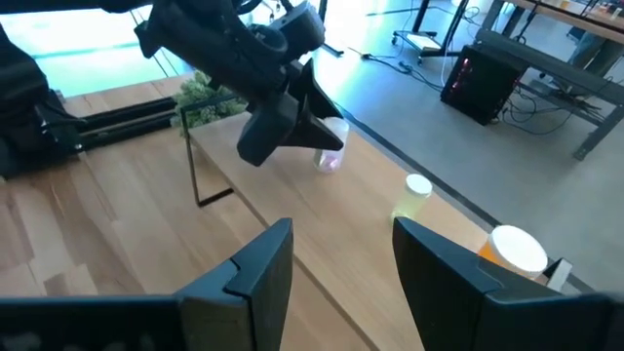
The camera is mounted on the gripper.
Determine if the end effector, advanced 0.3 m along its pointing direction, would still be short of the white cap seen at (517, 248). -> No
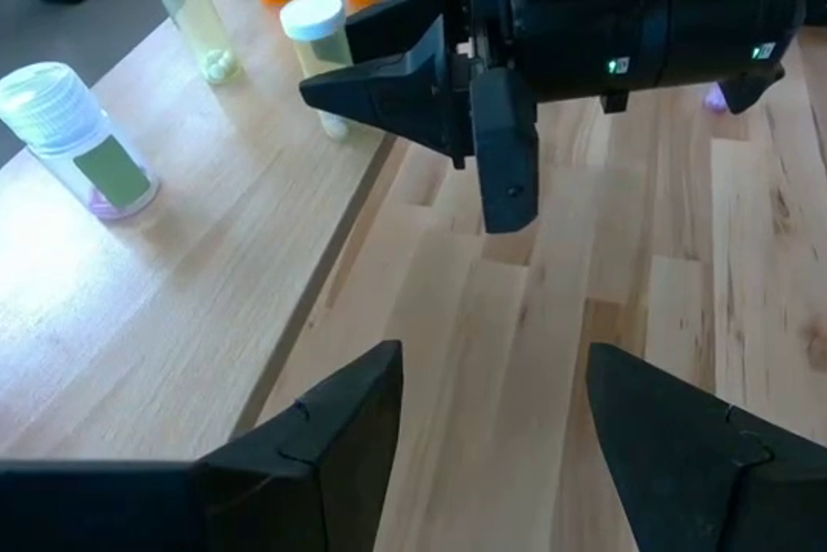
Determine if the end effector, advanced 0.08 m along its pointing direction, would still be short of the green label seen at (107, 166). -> Yes
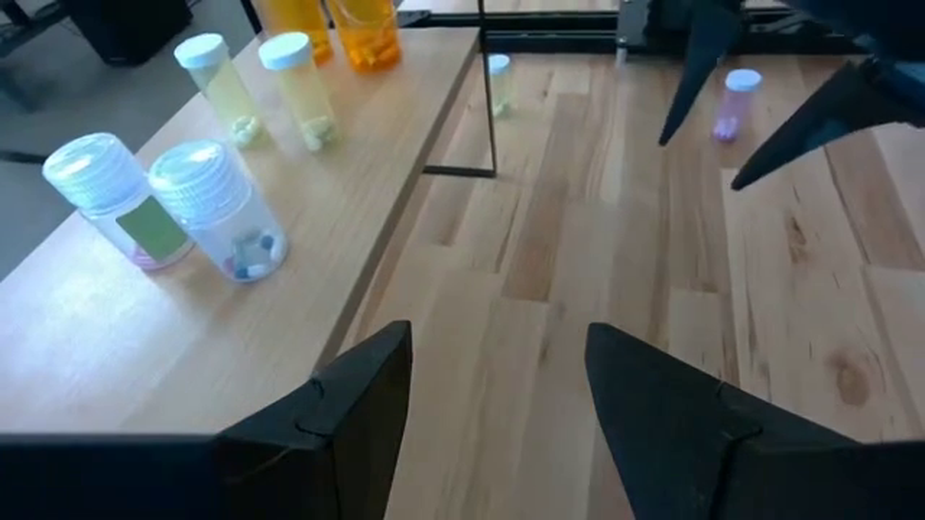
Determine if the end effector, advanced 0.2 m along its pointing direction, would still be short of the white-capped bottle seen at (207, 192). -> No
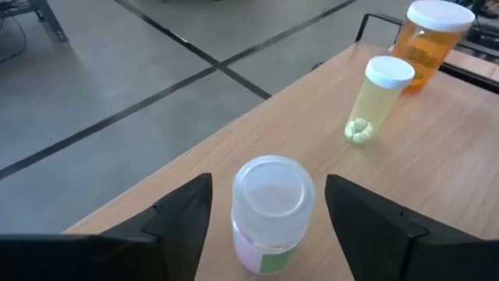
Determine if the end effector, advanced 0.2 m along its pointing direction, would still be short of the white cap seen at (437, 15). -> No
